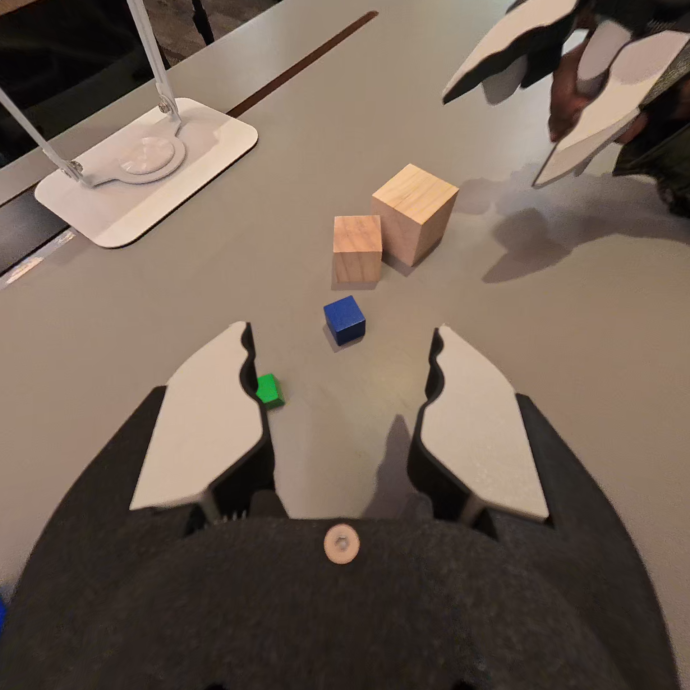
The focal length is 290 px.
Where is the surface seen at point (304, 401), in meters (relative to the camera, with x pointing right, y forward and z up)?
(-0.031, 0.221, -0.043)

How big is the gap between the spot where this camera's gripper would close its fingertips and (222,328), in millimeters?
149

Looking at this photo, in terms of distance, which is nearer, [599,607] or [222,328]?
[599,607]

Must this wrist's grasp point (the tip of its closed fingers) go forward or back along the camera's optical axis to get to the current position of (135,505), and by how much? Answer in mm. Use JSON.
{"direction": "back", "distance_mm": 86}

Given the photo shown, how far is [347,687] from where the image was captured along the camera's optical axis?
36 millimetres

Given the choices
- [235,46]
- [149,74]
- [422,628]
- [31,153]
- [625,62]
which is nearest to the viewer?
[422,628]

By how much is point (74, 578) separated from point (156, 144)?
1.434 ft

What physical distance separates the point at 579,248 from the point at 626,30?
5.65 inches

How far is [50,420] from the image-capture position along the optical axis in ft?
0.732

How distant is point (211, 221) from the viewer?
30.1 centimetres

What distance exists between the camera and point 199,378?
0.294ft

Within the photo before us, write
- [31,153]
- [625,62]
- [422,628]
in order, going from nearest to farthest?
[422,628] → [625,62] → [31,153]

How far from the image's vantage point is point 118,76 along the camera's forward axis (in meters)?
0.757

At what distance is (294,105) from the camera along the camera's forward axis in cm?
37.9

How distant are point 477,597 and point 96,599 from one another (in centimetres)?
5.9

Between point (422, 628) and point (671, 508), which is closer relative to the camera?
point (422, 628)

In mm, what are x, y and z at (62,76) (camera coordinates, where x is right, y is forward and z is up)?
(-692, 709, 657)

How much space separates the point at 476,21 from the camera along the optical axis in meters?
0.449

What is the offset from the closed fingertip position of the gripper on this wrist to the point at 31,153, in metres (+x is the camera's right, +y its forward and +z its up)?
(-0.390, 0.217, 0.228)

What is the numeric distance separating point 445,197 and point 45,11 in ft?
3.530

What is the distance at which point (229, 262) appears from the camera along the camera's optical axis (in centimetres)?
27.8

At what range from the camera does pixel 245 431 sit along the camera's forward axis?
0.073 metres

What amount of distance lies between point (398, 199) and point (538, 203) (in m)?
0.165

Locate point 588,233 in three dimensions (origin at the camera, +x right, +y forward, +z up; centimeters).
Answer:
(22.9, 27.3, 10.5)

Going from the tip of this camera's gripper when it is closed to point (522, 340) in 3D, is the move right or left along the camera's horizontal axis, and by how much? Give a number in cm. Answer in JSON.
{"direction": "right", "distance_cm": 14.4}

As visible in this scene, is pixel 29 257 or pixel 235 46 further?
pixel 235 46

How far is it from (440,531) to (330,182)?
34.1 centimetres
